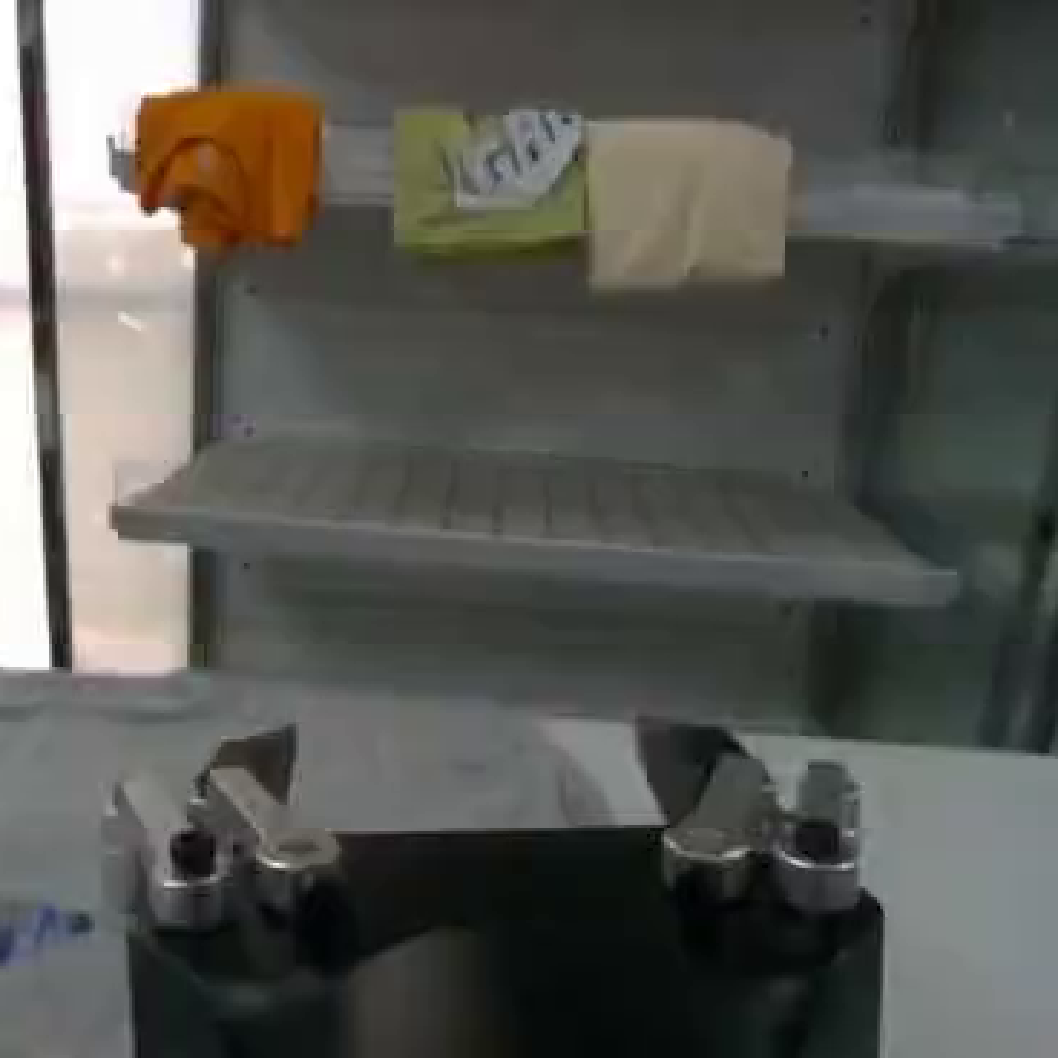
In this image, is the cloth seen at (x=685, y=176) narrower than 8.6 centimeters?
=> No.
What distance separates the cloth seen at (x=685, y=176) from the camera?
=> About 900 millimeters.
